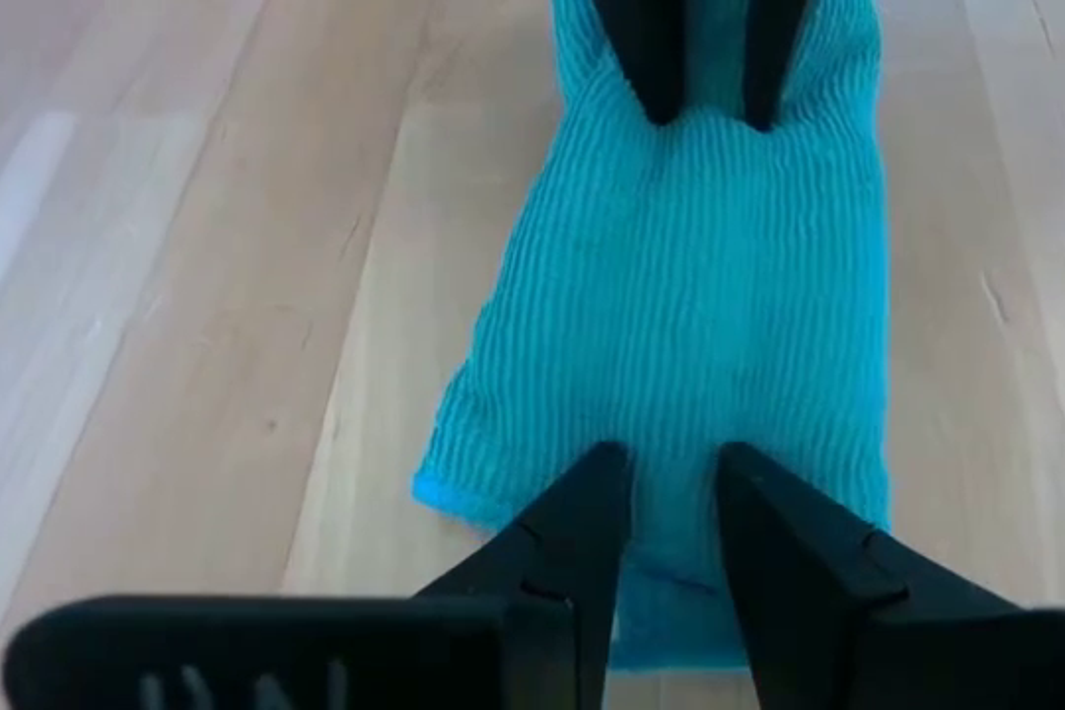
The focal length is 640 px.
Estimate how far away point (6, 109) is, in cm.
15.5
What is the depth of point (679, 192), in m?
0.129
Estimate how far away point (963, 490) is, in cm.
11.2
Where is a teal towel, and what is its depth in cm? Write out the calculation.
Position in the image: (679, 336)
Edges: (651, 125), (651, 667)
Size in the image = 667 - 125 = 542 px
True size ≈ 10.6 cm
Depth = focal length * true size / size in the image = 640 * 10.6 / 542 = 12.5 cm
